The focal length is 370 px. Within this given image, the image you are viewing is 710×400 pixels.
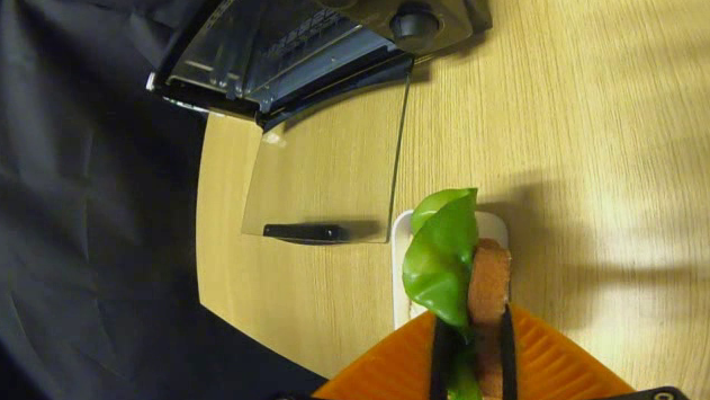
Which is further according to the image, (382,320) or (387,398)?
(382,320)

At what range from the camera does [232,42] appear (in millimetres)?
433

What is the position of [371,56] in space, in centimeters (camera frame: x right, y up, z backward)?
(0.9, 14.9, -31.6)

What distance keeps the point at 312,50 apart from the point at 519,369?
1.358 ft

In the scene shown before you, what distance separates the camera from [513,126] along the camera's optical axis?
0.797 feet

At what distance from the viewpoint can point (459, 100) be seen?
0.281m

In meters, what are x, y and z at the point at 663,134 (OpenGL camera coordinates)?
(0.182, 0.042, -0.161)

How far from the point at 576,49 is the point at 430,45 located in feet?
0.367

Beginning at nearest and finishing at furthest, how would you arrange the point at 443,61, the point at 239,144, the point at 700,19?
the point at 700,19 → the point at 443,61 → the point at 239,144

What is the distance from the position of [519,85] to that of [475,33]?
74 millimetres

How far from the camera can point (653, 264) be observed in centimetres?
16.5

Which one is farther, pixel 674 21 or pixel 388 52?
pixel 388 52

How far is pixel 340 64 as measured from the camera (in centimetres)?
35.3

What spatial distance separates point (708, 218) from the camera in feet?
0.455

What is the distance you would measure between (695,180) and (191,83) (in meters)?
0.501

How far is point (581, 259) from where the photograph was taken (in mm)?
202

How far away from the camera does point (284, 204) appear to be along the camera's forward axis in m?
0.477
